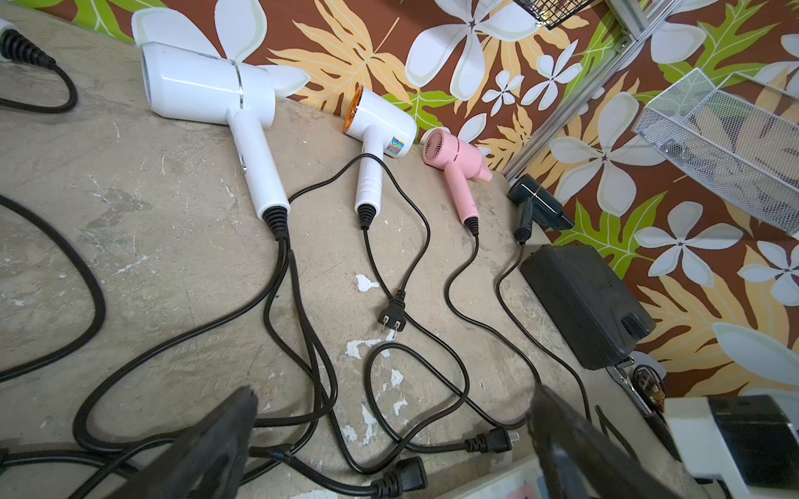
Input: need to line up on the plug at pixel (406, 479), how much each way
I need it in cm. Tell me briefly.
Output: Jog 0.7cm right and 14.2cm down.
Input: Looking down the gripper's axis, how far ahead of the tips is the plug at pixel (406, 479)? I need it in cm. Tell me briefly.
Output: Around 4.5cm forward.
